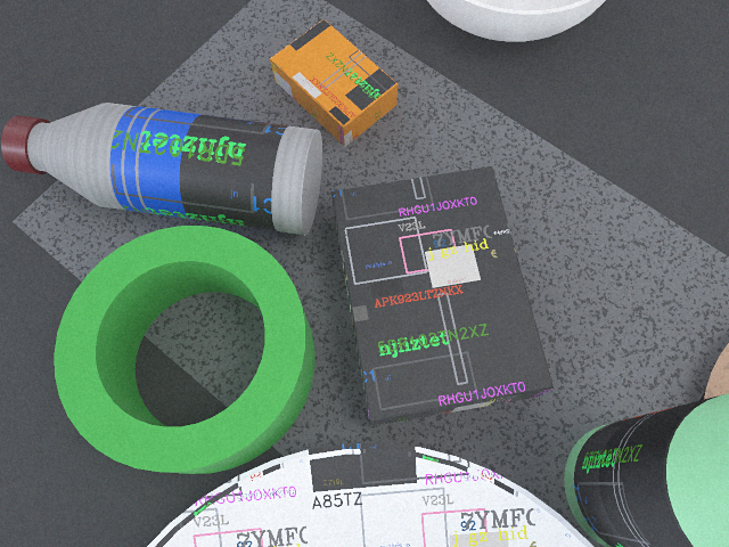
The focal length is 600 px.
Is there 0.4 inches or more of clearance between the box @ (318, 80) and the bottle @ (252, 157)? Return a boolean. true
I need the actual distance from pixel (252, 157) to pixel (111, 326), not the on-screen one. about 4.1 inches
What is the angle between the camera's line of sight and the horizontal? about 71°
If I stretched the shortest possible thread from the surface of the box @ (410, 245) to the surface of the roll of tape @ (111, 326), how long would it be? about 0.9 inches
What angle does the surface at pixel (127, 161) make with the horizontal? about 30°
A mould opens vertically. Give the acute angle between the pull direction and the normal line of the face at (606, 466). about 90°
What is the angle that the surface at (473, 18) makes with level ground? about 81°
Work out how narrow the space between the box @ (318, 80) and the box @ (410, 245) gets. about 1.7 inches
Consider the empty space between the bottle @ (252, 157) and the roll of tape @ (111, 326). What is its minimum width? about 0.5 inches
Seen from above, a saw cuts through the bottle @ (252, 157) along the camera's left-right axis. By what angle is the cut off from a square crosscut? about 80°
